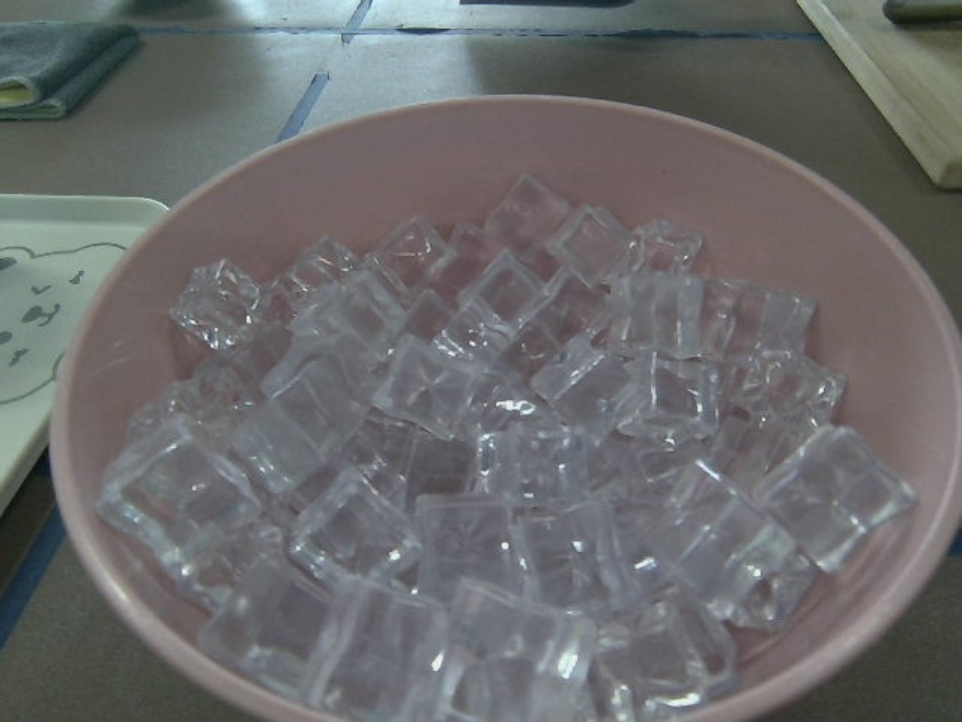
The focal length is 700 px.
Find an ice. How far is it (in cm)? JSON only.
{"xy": [833, 489], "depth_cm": 14.7}
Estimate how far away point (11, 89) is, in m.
0.443
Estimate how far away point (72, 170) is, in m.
0.402
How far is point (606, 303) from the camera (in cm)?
23.1
